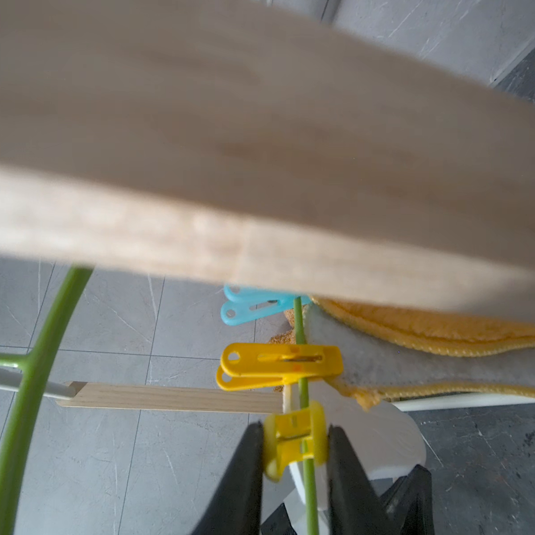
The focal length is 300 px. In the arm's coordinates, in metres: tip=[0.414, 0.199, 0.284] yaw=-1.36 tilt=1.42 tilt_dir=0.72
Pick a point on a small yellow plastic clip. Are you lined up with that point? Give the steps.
Small yellow plastic clip: pixel (294, 434)
Spot straight below the gripper: right of the picture
Offset right in the picture ~ -0.013 m
Offset up in the picture ~ 0.003 m
Picture right, in the arm's axes = (cos(yaw), sin(yaw)) = (cos(-1.36), sin(-1.36)) = (0.209, -0.978)
Picture up, in the arm's axes = (-sin(yaw), cos(yaw)) = (0.978, 0.209)
Move = offset right * picture right + offset up * picture up = -0.013 * (0.209, -0.978) + 0.003 * (0.978, 0.209) = (0.000, 0.013) m
New position = tip + move = (0.414, 0.199) + (0.000, 0.013) = (0.414, 0.212) m
Distance to move = sqrt(0.000**2 + 0.013**2) = 0.013 m
Lined up (within 0.02 m)? 0.013 < 0.02, so yes
